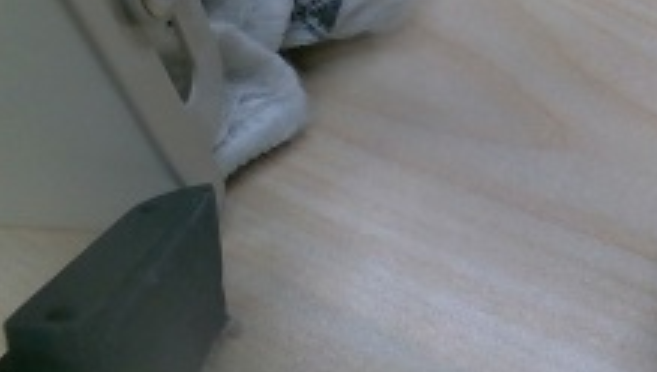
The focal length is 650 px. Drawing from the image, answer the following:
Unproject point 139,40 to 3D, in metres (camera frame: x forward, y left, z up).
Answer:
(0.079, 0.021, 0.017)

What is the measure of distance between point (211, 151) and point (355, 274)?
0.101 feet

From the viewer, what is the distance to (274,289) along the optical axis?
0.352ft

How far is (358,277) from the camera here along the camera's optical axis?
0.106 metres

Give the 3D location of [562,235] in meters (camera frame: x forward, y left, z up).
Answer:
(0.105, -0.039, -0.008)

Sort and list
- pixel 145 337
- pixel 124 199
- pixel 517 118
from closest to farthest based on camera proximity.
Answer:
pixel 145 337, pixel 124 199, pixel 517 118

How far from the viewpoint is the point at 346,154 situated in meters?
0.118

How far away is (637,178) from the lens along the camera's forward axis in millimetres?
108

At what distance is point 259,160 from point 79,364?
0.064 meters

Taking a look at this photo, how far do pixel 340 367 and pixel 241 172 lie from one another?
0.039 metres

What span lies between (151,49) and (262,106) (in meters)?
0.030

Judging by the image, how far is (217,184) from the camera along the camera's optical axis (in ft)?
0.349

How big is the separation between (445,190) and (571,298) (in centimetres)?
2.8

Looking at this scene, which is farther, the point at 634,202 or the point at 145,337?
the point at 634,202

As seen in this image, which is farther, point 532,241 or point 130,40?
point 532,241

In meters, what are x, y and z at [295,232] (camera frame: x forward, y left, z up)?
(0.112, 0.005, -0.008)

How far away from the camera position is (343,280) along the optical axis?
0.106 meters

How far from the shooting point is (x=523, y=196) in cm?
10.9

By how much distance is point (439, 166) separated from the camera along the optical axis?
11.4 centimetres

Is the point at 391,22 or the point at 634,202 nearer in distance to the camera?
the point at 634,202

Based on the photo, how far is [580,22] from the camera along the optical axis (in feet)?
0.413

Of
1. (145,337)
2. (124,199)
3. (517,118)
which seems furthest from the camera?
(517,118)

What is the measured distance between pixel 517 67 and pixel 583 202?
0.101 feet
